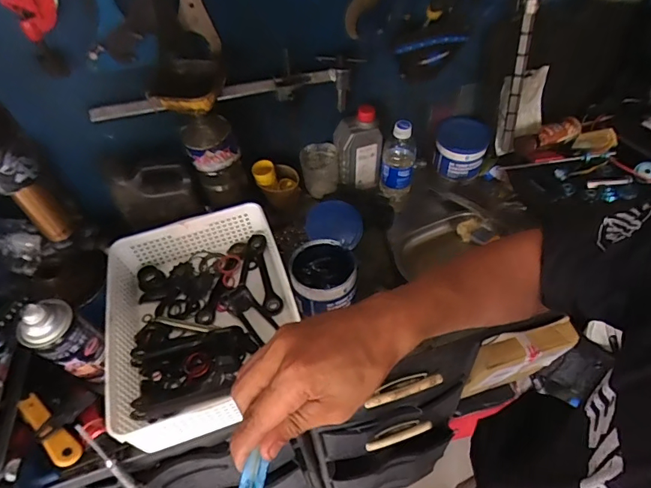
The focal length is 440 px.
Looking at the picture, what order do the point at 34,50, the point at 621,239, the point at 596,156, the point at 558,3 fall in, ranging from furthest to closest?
the point at 596,156, the point at 558,3, the point at 34,50, the point at 621,239

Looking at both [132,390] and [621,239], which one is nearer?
[621,239]

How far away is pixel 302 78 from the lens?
2.310 ft

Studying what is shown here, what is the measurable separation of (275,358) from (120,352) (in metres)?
0.385

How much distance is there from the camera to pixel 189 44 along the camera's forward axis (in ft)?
2.044

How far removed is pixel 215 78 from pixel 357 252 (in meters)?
0.361

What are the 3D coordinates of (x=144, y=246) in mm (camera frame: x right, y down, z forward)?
(-294, 5, 741)

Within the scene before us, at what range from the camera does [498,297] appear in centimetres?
40.2

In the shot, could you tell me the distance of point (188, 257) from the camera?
0.777 metres

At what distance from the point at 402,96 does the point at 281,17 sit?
0.257 metres

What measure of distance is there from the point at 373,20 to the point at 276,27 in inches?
5.91

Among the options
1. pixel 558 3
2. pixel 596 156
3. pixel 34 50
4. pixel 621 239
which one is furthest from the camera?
pixel 596 156

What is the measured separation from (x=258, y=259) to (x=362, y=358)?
0.463 metres

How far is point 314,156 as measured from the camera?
2.808 feet

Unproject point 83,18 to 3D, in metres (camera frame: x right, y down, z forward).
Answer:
(-0.299, -0.280, 0.570)

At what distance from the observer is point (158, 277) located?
76.2 cm

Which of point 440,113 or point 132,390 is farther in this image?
point 440,113

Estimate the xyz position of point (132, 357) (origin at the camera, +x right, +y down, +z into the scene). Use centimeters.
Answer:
(-26.5, 15.7, 62.9)

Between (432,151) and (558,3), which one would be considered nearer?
(558,3)

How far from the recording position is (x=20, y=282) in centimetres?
70.9

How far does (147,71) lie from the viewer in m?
0.625

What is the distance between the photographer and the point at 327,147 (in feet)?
2.758

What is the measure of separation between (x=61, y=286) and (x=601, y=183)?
2.963ft
